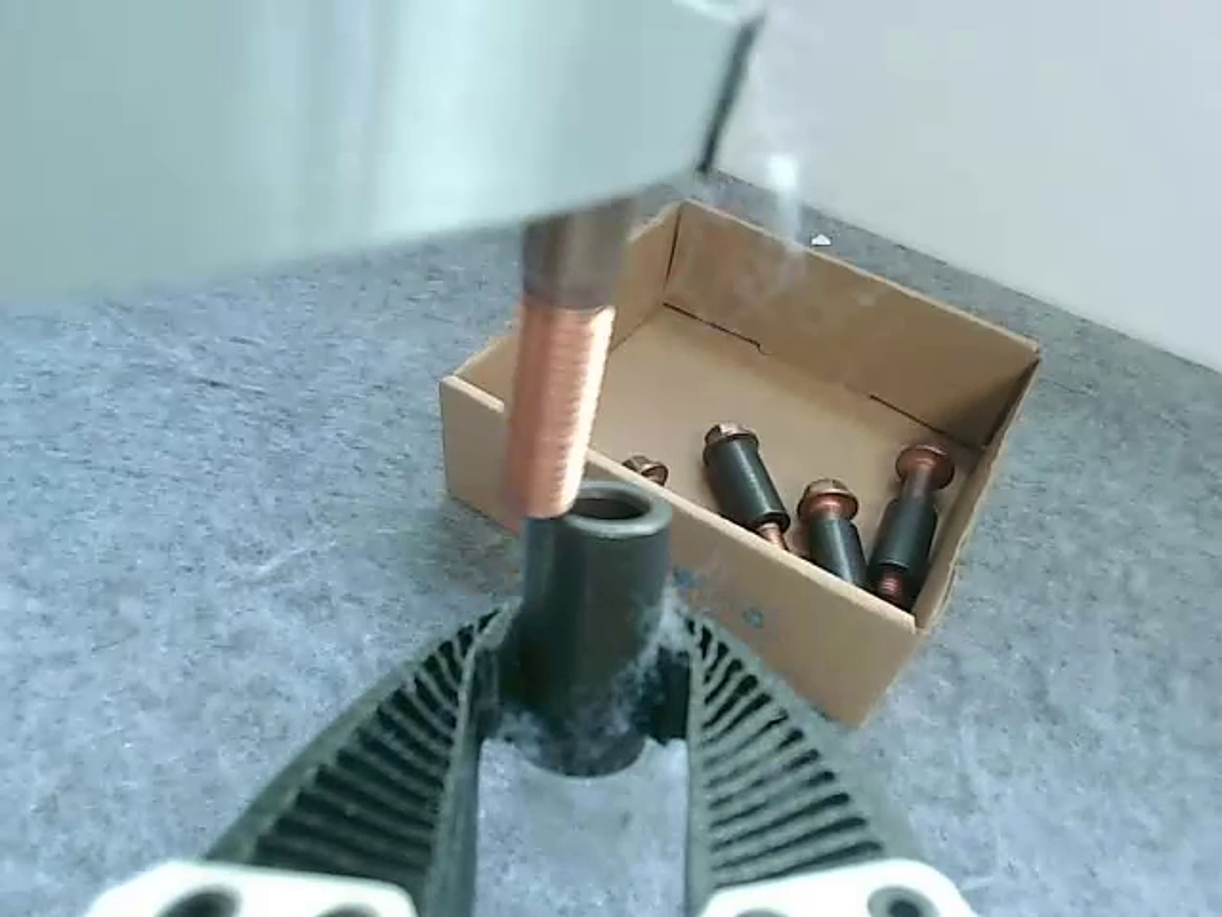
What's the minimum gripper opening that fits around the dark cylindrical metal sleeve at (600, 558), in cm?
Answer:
approx. 1.8 centimeters
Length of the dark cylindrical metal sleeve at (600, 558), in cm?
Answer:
approx. 3.9 centimeters
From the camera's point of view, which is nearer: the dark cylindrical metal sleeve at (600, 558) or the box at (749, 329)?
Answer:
the dark cylindrical metal sleeve
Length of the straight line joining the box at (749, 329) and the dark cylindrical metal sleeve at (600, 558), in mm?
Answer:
approx. 278 millimeters
